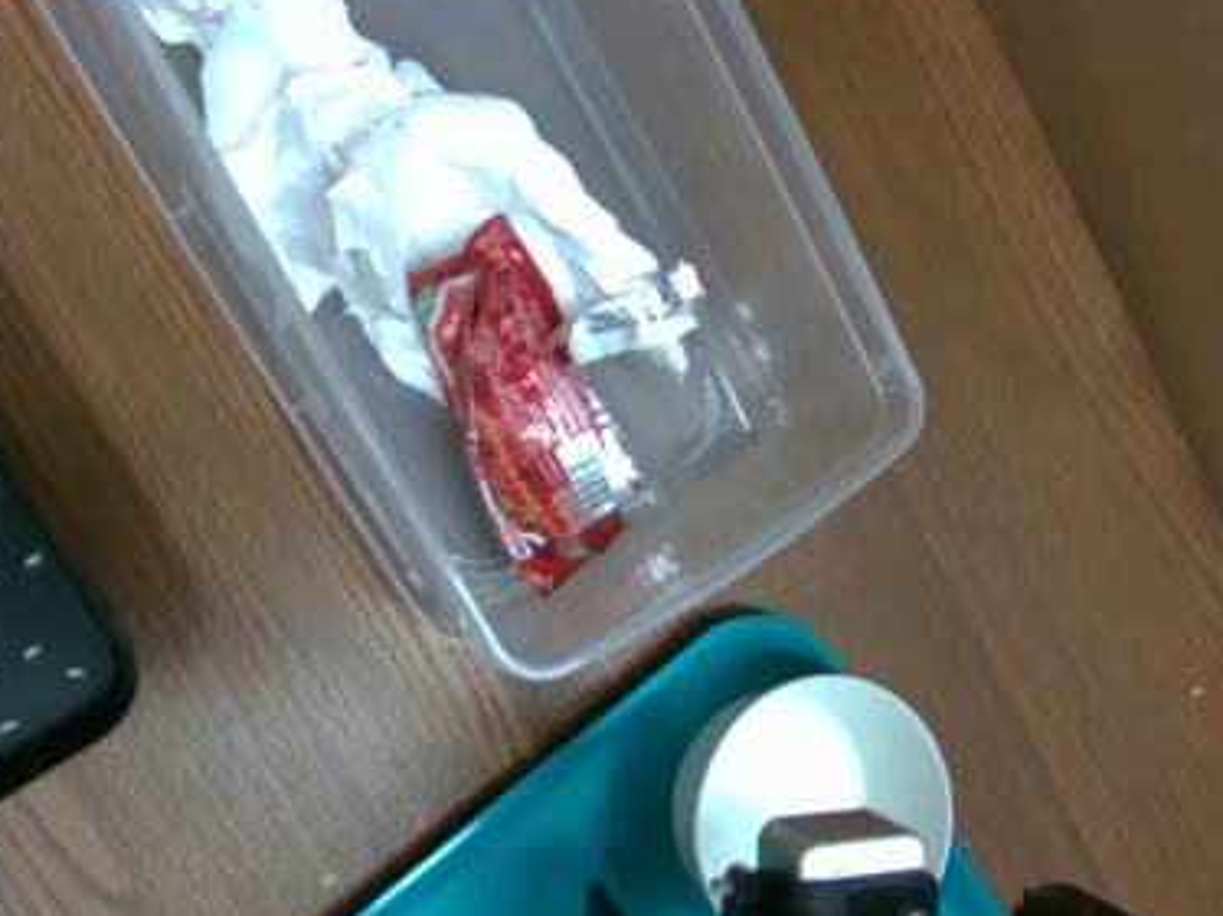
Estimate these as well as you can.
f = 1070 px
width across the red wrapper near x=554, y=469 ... 0.05 meters.
